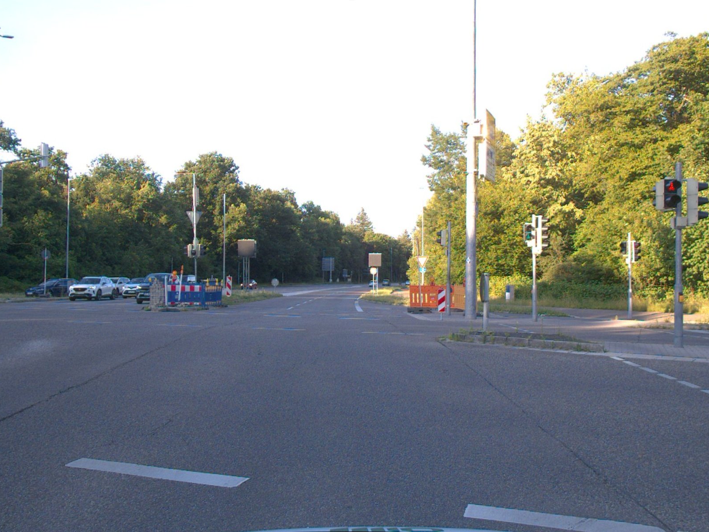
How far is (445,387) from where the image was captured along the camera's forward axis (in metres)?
8.99

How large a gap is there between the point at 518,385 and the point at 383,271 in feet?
182

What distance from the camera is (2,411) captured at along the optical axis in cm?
757

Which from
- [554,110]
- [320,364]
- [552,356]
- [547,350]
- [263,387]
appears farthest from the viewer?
[554,110]

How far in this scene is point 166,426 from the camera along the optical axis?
22.6ft

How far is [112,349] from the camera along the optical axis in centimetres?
1322

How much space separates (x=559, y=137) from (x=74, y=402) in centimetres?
5427

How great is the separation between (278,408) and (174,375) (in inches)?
114

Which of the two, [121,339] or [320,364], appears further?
[121,339]

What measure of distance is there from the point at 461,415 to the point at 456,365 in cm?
371

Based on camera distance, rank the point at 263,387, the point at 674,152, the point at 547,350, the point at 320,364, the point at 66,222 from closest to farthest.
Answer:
the point at 263,387
the point at 320,364
the point at 547,350
the point at 674,152
the point at 66,222

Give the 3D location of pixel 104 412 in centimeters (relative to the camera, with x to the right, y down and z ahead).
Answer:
(-264, 147, 753)

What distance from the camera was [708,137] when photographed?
134 feet

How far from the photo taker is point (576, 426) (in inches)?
276

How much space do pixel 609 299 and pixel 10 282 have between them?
4848 centimetres

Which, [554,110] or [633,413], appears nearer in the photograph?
[633,413]

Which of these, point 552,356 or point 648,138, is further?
point 648,138

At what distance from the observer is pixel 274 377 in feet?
32.3

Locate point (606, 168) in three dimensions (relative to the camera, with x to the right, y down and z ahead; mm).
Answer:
(16474, -6084, 46864)

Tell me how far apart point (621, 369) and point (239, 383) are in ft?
18.8

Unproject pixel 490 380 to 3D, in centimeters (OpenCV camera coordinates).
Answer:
(182, 146, 964)

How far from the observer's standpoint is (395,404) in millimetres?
7938

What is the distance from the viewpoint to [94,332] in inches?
655
